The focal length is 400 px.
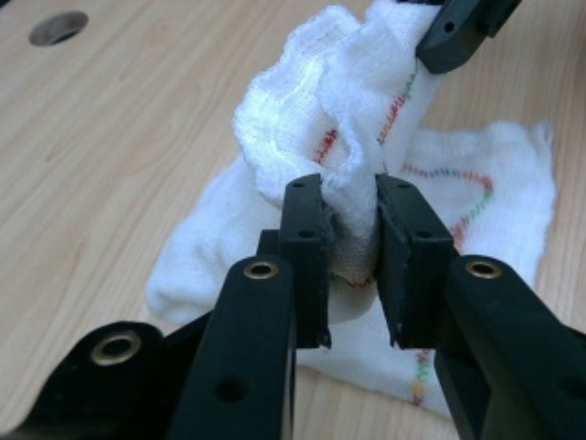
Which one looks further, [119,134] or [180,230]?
[119,134]

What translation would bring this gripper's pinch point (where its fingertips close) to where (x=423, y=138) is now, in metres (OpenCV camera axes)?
(0.057, -0.039, 0.100)

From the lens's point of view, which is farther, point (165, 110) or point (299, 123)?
point (165, 110)

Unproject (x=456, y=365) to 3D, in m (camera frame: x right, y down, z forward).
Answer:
(0.031, 0.027, 0.072)

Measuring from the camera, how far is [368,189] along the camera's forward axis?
0.092 meters

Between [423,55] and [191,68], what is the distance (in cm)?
19.6

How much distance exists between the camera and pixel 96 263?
0.203 m

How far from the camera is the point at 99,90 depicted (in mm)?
283

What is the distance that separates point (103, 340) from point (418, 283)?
0.185 ft

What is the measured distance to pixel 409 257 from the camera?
2.99 inches

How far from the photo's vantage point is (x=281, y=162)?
105 mm

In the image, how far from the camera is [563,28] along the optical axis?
9.32 inches

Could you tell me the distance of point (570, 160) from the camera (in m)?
0.184

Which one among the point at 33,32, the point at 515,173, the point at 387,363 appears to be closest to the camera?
the point at 387,363

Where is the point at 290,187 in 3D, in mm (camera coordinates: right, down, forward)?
(0, -8, 97)

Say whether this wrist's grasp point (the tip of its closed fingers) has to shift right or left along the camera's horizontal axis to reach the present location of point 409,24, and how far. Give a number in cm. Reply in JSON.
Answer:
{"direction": "right", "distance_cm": 2.2}

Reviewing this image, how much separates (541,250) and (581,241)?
18 mm

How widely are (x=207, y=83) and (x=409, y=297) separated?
22.9 centimetres

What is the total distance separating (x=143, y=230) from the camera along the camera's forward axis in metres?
0.209

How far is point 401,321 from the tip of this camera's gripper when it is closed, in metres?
0.038

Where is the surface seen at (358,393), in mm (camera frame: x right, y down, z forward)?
(25, 65, 147)

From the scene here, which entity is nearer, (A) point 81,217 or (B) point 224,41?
(A) point 81,217

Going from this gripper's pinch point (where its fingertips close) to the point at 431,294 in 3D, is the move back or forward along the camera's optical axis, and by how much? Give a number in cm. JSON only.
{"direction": "back", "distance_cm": 2.9}

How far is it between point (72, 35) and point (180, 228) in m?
0.240

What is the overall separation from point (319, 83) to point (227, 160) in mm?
127

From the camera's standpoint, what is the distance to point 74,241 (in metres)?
0.213

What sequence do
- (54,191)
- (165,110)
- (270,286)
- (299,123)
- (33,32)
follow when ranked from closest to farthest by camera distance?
1. (270,286)
2. (299,123)
3. (54,191)
4. (165,110)
5. (33,32)
